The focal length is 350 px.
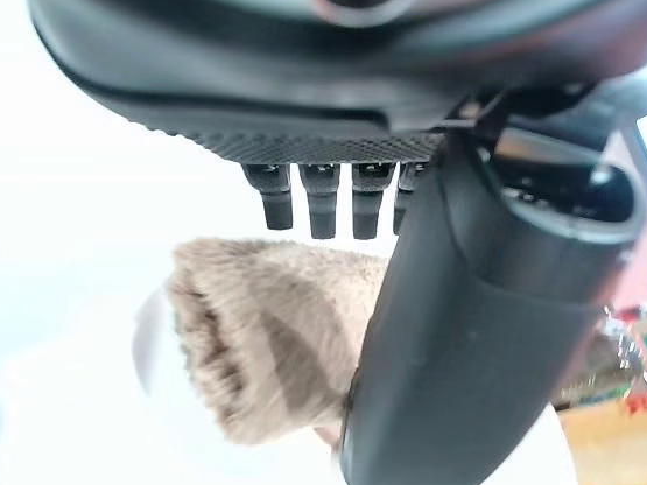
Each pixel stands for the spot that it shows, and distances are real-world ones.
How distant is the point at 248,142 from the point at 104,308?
0.377 ft

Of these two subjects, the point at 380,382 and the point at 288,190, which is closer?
the point at 380,382

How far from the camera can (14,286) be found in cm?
13.4

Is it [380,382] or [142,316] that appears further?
[142,316]

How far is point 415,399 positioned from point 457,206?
0.041 m

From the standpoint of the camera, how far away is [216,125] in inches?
2.47

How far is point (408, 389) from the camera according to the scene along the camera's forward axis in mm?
70

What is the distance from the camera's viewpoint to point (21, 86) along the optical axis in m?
0.166

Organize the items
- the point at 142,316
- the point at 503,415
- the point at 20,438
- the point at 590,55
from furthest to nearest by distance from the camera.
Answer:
the point at 142,316 > the point at 20,438 > the point at 503,415 > the point at 590,55

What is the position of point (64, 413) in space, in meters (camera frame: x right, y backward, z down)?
(-0.089, -0.124, 0.059)

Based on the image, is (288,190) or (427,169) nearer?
(427,169)

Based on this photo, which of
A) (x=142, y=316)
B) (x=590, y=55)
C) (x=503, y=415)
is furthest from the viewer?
(x=142, y=316)

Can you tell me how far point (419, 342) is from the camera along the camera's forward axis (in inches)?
2.51

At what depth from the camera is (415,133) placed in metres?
0.061

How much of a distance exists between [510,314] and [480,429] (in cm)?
3.2

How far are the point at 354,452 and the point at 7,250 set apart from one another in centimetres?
14.5

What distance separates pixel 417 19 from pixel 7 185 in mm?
172

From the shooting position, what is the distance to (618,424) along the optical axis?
0.863 ft

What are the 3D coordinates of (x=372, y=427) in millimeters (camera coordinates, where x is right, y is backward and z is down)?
(12, -83, 44)

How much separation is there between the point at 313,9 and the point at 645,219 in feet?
0.186

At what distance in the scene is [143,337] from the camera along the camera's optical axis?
0.152 m

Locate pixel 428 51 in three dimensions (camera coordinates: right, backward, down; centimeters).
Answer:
(1.4, -4.6, -2.5)

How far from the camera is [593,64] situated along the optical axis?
0.154 ft
